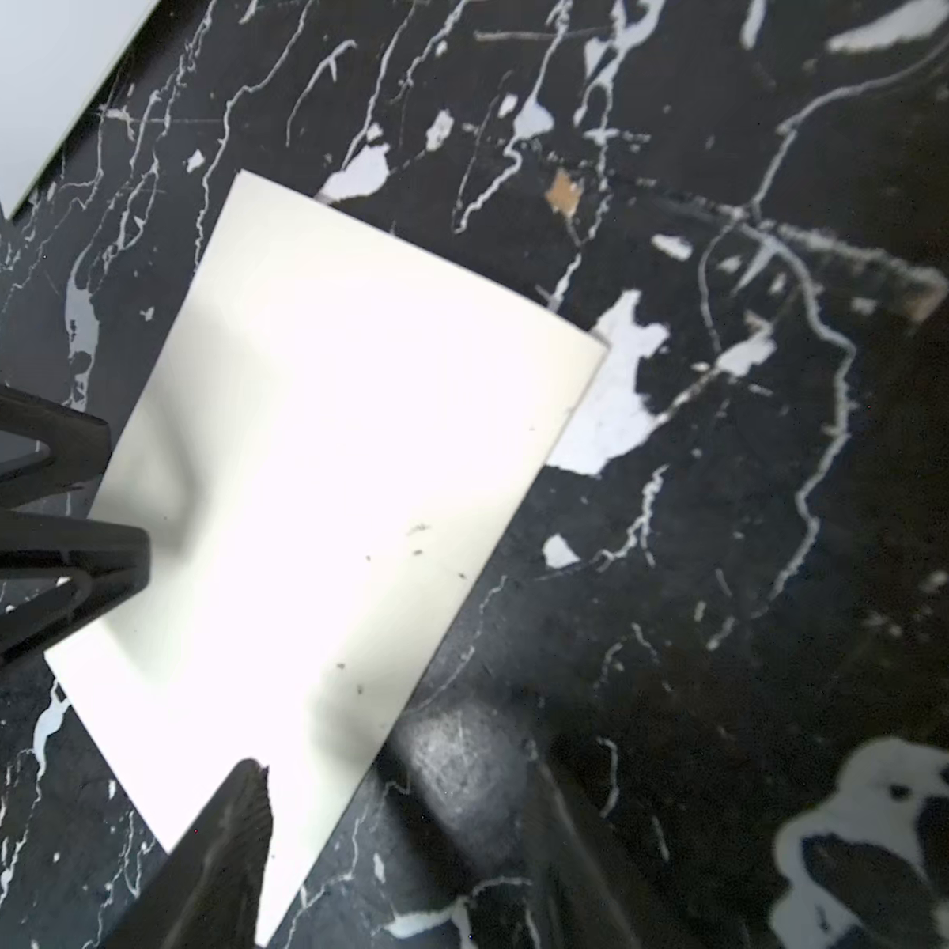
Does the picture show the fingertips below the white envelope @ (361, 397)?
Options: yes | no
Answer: yes
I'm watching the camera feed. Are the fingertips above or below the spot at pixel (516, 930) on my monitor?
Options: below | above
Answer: above
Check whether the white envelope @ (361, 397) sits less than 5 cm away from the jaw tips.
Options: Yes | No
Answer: No
